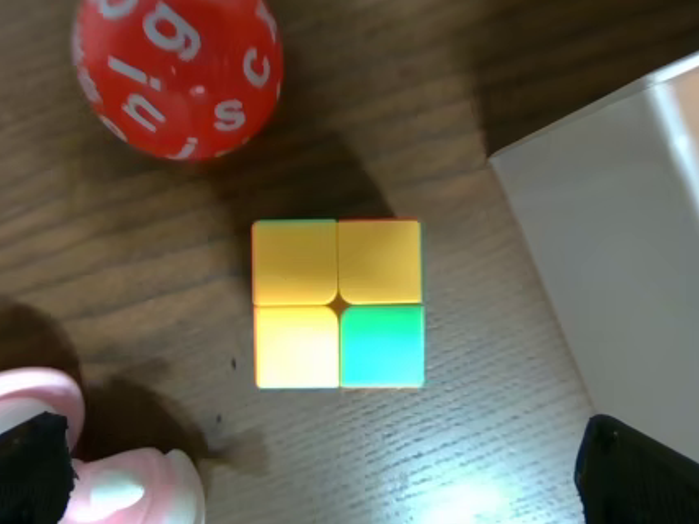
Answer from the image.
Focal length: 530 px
the spot at pixel (310, 267) camera depth:
15.3 centimeters
line length the spot at pixel (550, 56) to the spot at pixel (74, 266):
19.9 centimeters
closer one (the spot at pixel (550, 56), the spot at pixel (678, 298)):
the spot at pixel (678, 298)
the spot at pixel (346, 125) camera depth:
20.2 centimeters
Euclidean distance the spot at pixel (310, 267) to the spot at pixel (346, 125):
7.3 centimeters
point-to-point distance the spot at pixel (678, 298)–the spot at pixel (503, 248):
8.6 centimeters
the spot at pixel (673, 315) depth value:
12.8 centimeters
distance from camera to the spot at pixel (74, 266):
19.9 centimeters
